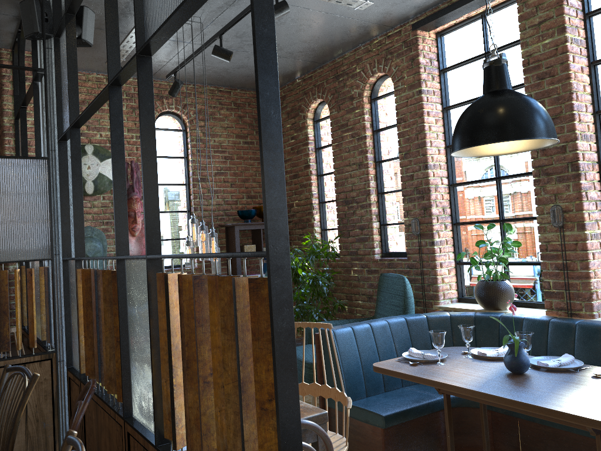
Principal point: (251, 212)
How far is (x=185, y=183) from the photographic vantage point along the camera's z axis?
5.95 m

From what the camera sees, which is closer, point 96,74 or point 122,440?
point 122,440

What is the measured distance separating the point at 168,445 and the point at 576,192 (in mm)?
3100

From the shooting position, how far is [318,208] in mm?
5880

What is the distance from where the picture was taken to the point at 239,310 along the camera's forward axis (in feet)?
3.71

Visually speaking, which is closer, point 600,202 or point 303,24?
point 600,202

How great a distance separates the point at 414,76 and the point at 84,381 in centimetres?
363

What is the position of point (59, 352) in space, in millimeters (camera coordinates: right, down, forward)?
(-1325, 967, 3578)

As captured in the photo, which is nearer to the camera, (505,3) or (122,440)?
(122,440)

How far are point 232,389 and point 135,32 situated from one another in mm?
1164

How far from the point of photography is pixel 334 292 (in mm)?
5532

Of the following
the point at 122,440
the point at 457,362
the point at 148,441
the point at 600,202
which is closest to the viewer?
the point at 148,441

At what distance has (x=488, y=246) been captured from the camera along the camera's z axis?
4271mm

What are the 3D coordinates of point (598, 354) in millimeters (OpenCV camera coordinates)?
(2082, 856, 3101)

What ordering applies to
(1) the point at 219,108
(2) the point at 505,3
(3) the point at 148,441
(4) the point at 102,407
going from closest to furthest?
1. (3) the point at 148,441
2. (4) the point at 102,407
3. (2) the point at 505,3
4. (1) the point at 219,108

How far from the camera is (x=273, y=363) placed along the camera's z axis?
1019 mm

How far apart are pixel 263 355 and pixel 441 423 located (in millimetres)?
2809

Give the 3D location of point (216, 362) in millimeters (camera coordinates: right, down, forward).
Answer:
(-83, 366, 1263)

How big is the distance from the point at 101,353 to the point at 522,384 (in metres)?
2.03

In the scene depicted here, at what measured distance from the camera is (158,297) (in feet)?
5.22

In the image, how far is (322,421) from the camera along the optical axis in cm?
214

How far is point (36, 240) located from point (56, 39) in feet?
4.13

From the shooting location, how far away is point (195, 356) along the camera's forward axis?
54.2 inches
